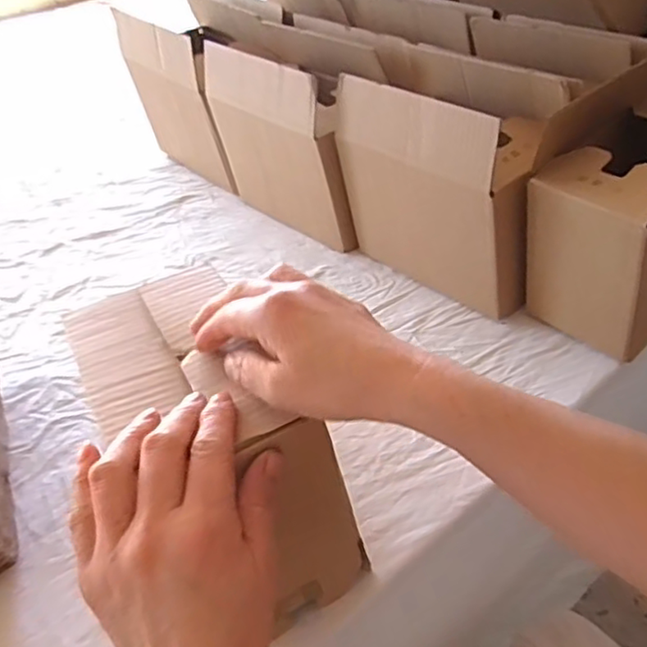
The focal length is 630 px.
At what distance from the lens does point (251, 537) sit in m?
0.332

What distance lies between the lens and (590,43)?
2.202 ft

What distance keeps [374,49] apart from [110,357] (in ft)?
1.614

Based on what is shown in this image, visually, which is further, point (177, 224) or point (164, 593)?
point (177, 224)

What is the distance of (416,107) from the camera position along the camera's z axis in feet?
1.979

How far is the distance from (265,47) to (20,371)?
1.686ft

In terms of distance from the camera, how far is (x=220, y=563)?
0.311m

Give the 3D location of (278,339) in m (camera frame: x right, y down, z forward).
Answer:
(-0.019, 0.008, 0.339)

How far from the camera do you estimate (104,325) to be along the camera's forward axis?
0.462 m

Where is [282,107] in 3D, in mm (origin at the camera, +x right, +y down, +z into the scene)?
(-37, -248, 749)

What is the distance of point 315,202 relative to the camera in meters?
0.790

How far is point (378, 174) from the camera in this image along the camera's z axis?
690 millimetres

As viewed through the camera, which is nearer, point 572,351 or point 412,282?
point 572,351

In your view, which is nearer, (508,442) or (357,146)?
(508,442)

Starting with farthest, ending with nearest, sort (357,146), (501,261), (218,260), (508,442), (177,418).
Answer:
(218,260)
(357,146)
(501,261)
(177,418)
(508,442)

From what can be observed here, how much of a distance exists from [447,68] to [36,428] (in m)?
0.562

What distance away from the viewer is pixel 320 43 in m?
0.810

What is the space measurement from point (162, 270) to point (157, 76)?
0.308 meters

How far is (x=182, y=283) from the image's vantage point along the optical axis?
0.482 metres

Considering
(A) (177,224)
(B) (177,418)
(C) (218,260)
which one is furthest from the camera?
(A) (177,224)

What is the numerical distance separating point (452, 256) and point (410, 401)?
38.0 cm

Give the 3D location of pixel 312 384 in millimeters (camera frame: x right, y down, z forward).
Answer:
(-2, 31, 327)

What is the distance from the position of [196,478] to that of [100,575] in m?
0.060
